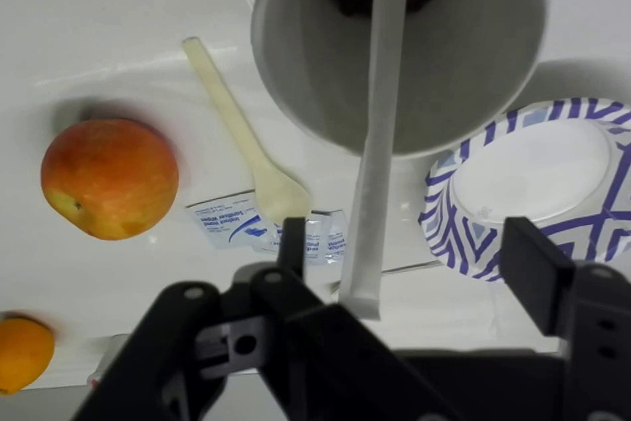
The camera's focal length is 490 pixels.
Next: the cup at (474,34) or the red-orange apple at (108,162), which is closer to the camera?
The nearer one is the cup.
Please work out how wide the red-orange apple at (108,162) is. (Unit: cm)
I'd estimate 7.4 centimetres.
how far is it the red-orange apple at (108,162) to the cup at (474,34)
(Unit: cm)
Around 19.8 centimetres.
